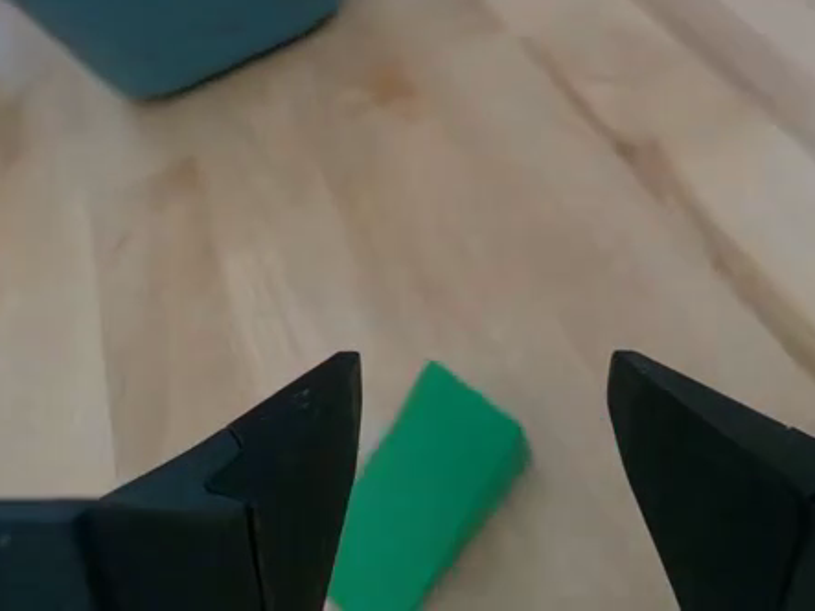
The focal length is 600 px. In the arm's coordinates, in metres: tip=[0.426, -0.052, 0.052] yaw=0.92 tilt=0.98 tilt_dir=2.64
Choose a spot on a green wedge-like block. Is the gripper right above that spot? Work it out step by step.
Green wedge-like block: pixel (424, 483)
Spot straight below the gripper: (503, 448)
Error right in the image ≈ -0.020 m
Error up in the image ≈ -0.005 m
Image right, in the arm's axes = (cos(yaw), sin(yaw)) = (cos(0.92), sin(0.92)) = (0.606, 0.796)
Image up, in the arm's axes = (-sin(yaw), cos(yaw)) = (-0.796, 0.606)
Move = error right × image right + error up × image up = -0.020 × (0.606, 0.796) + (-0.005) × (-0.796, 0.606) = (-0.008, -0.019) m
Target = tip + move = (0.426, -0.052) + (-0.008, -0.019) = (0.418, -0.071) m
Length of the move = √((-0.008)² + (-0.019)²) = 0.021 m
Lined up (within 0.02 m)? 0.021 ≥ 0.02, so no
